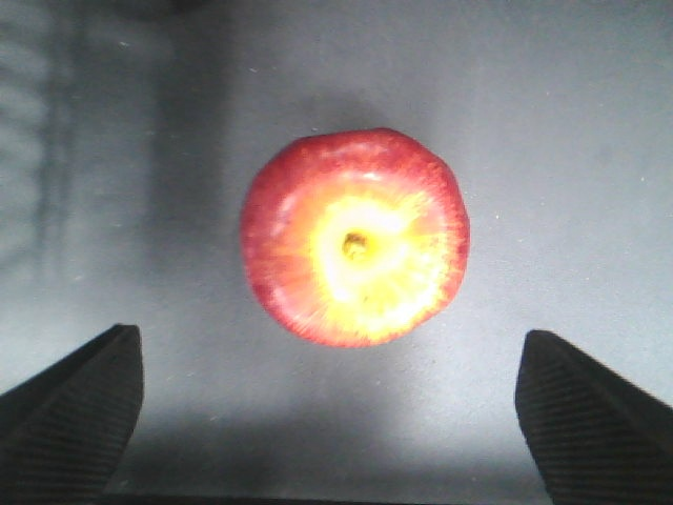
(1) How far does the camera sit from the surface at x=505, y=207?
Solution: 0.223 m
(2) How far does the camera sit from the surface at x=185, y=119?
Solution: 0.216 m
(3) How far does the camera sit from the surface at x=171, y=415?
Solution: 0.232 m
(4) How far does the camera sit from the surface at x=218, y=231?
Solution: 0.222 m
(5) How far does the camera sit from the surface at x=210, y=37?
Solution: 0.212 m
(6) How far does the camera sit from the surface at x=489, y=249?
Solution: 0.225 m
